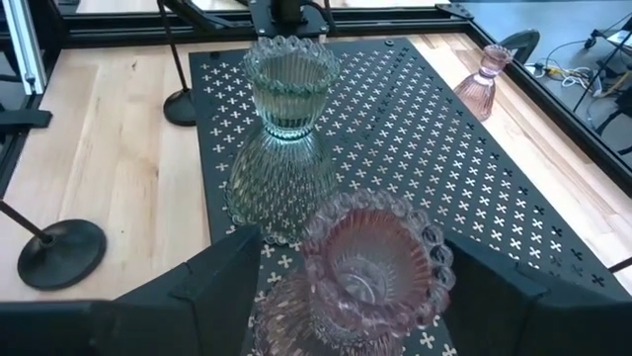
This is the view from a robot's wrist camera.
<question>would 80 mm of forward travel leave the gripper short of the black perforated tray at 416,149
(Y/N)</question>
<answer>Y</answer>
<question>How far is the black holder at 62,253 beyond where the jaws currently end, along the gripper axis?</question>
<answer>Roughly 14.5 cm.</answer>
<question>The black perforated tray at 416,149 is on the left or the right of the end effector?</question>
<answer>It's right for the black perforated tray at 416,149.</answer>
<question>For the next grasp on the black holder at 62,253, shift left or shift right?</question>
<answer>Left, no doubt.</answer>
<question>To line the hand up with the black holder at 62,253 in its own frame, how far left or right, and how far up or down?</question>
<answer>Move 23.4 cm to the left and 10.5 cm down.</answer>
